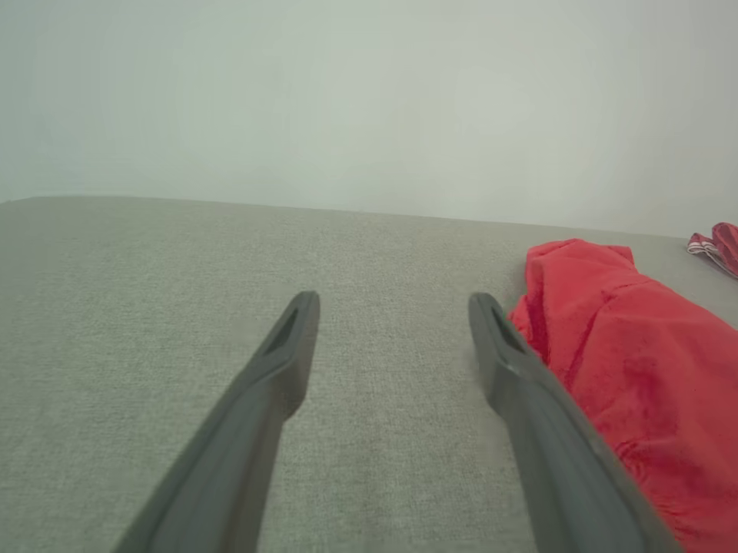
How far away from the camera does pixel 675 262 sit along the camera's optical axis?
458mm

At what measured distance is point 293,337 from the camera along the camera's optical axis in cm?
9.1

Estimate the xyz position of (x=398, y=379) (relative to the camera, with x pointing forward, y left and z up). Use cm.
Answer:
(23.3, -1.9, -6.5)

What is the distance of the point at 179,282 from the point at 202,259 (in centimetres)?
3.7

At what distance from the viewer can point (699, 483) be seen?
152mm

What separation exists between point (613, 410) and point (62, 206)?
0.524 meters

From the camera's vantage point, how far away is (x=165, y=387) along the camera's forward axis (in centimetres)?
21.2

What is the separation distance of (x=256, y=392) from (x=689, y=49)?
2.855ft

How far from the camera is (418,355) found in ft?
0.823

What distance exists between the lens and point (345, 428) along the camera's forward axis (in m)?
0.203

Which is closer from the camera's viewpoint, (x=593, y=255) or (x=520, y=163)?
(x=593, y=255)

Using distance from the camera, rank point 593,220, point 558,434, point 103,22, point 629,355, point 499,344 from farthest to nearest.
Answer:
1. point 593,220
2. point 103,22
3. point 629,355
4. point 499,344
5. point 558,434

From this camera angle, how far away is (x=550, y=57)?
0.581 metres

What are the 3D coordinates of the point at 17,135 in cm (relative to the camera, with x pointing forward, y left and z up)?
(53.7, 51.1, 20.6)

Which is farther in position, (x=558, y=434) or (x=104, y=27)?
(x=104, y=27)

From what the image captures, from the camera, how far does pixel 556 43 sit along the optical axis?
57.1 centimetres

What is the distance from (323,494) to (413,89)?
0.574 metres

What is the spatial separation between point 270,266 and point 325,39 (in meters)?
0.391

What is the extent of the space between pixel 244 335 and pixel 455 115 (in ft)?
1.708

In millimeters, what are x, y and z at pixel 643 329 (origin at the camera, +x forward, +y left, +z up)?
(200, -154, -30)

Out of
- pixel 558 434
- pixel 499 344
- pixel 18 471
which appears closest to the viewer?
pixel 558 434

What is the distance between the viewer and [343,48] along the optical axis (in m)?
0.542

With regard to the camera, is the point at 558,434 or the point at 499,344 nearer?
the point at 558,434
